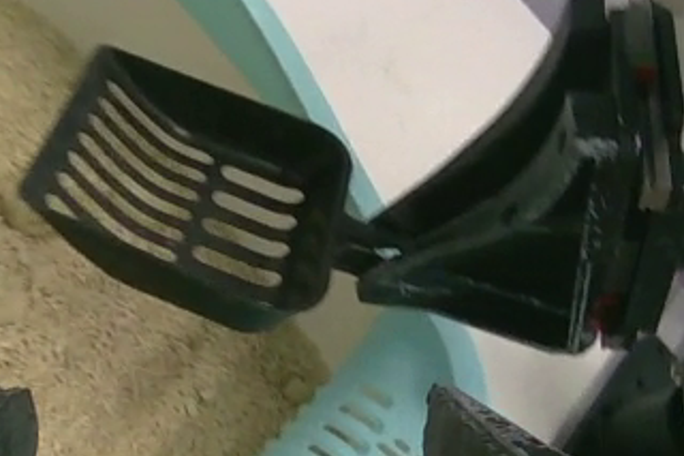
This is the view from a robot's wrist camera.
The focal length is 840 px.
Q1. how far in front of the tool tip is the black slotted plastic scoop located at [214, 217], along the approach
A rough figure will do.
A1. 16 centimeters

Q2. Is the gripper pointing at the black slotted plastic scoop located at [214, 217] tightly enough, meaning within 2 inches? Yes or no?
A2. no

